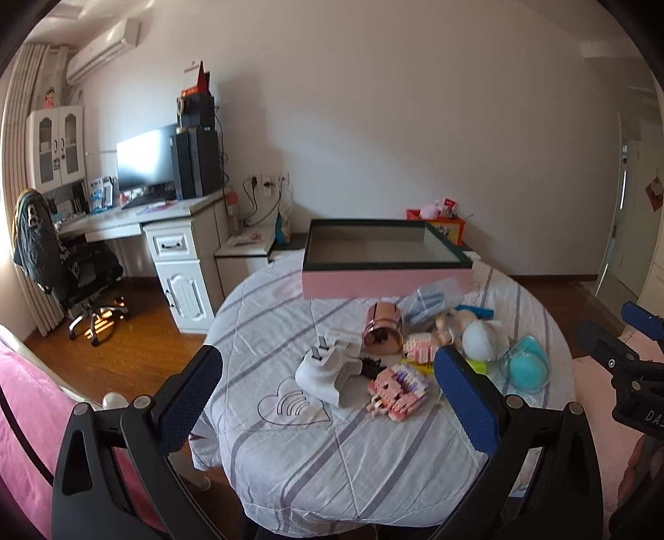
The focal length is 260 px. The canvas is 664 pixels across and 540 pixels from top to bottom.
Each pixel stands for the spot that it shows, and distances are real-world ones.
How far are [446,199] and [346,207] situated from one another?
671mm

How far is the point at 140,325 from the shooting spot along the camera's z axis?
136.5 cm

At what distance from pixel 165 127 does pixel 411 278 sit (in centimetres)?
161.1

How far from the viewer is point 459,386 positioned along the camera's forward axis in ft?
0.277

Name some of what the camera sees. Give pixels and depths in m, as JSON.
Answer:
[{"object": "round table", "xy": [315, 465], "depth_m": 0.169}, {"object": "rose-gold cup", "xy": [382, 327], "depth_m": 0.283}, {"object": "pink box", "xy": [385, 283], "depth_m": 0.388}, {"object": "desk", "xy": [137, 216], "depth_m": 1.013}]

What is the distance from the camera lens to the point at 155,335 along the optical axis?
4.242 feet

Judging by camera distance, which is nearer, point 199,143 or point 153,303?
point 199,143

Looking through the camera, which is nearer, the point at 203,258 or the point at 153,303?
the point at 203,258

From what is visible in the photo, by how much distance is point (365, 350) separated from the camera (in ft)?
0.963

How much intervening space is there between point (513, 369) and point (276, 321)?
314 millimetres

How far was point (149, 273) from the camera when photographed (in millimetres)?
1804

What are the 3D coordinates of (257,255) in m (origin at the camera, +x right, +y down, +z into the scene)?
(-0.349, -0.092, 1.262)

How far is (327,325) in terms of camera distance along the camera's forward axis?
13.31 inches

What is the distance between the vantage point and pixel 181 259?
43.50 inches

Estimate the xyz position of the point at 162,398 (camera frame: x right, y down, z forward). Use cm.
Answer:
(-5.5, 4.2, 6.6)

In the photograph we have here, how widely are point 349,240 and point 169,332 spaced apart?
1327mm

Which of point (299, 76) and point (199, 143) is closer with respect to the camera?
point (199, 143)

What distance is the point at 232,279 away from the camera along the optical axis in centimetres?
134.0
